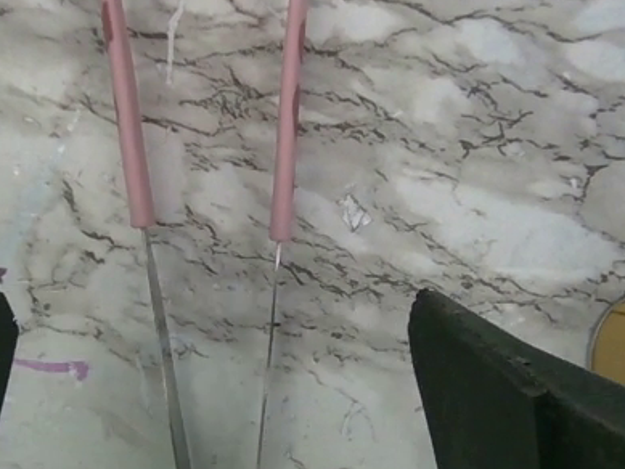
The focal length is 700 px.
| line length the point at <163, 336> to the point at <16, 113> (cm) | 8.5 |
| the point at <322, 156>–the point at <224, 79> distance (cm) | 4.0 |
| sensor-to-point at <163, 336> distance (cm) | 21.7 |
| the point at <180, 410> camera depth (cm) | 21.8 |
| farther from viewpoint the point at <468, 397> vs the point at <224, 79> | point at <224, 79> |
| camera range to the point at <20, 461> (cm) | 21.1 |
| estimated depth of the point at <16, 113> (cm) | 21.3 |
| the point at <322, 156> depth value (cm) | 22.5 |
